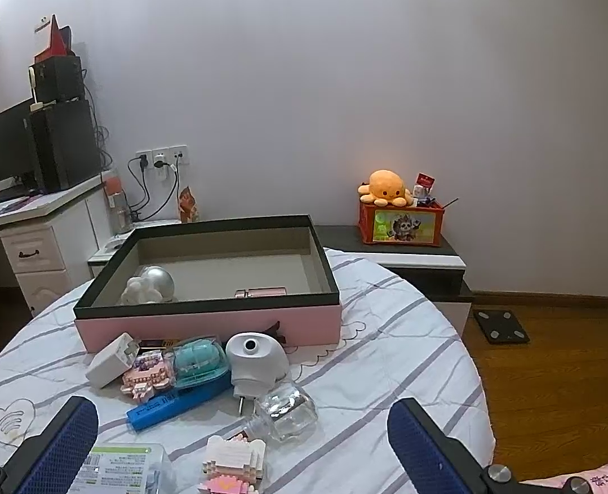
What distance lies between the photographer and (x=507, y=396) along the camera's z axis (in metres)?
1.121

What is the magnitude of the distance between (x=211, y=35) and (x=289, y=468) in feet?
4.963

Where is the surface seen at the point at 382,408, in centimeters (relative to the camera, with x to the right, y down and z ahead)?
(7.2, 13.3, 26.9)

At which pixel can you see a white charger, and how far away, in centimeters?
[109,360], 27.0 centimeters

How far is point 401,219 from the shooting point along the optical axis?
1326 mm

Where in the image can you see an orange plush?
[385, 187]

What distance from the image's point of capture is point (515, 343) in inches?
55.32

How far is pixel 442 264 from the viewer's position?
4.007 feet

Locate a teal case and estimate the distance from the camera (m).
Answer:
(199,362), 0.268 m

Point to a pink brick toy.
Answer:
(146, 376)

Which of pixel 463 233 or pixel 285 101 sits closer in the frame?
pixel 285 101

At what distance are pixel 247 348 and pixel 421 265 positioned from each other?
1058 mm

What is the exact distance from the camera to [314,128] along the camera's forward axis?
1.408 meters

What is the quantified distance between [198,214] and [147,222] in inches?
9.98

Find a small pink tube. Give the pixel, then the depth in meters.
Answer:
(261, 293), 0.350 meters

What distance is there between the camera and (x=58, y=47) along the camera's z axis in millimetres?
996

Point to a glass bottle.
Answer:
[284, 413]

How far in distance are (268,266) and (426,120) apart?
47.81 inches

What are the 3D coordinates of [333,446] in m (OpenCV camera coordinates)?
(0.028, 0.149, 0.233)

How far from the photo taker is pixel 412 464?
85 mm

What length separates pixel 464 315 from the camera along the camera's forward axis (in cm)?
129.0

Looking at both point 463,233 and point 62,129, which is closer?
point 62,129

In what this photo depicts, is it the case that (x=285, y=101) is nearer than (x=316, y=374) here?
No
